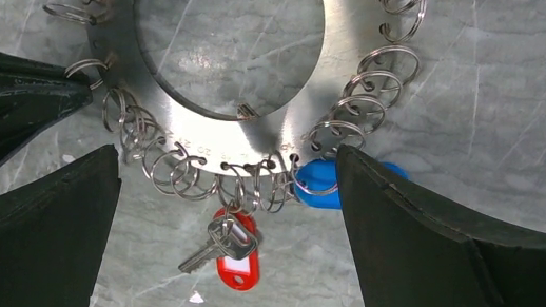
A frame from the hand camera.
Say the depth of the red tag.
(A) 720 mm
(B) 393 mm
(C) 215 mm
(C)

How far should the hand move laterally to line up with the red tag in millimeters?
4 mm to the right

